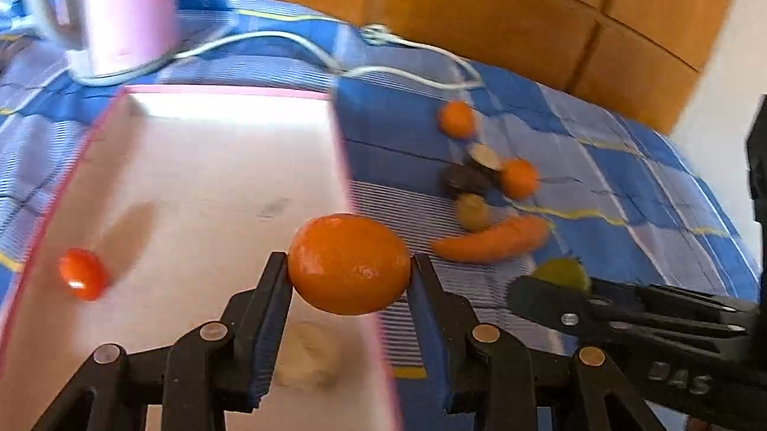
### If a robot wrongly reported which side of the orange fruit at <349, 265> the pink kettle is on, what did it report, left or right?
right

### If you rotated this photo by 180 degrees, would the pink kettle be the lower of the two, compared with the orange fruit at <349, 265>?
yes

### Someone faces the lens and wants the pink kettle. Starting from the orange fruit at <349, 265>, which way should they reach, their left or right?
right

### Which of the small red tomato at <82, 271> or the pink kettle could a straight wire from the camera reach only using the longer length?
the pink kettle

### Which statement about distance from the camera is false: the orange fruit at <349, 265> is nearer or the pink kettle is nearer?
the pink kettle is nearer

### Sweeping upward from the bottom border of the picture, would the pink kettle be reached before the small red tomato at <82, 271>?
no

